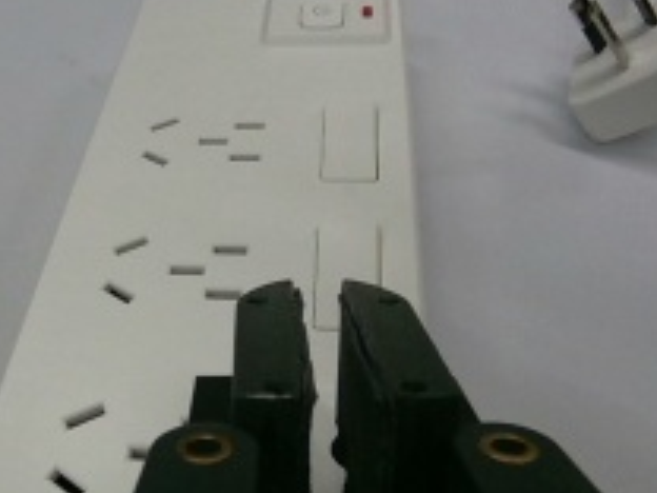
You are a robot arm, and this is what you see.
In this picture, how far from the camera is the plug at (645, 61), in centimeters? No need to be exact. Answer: About 20 cm.
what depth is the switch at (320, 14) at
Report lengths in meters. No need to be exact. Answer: About 0.21 m from the camera.
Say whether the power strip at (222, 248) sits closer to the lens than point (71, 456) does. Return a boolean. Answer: false
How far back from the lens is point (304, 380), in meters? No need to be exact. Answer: Somewhere near 0.08 m.
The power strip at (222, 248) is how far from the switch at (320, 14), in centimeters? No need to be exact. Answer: About 10 cm, straight-line.
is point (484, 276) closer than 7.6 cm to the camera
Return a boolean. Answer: false
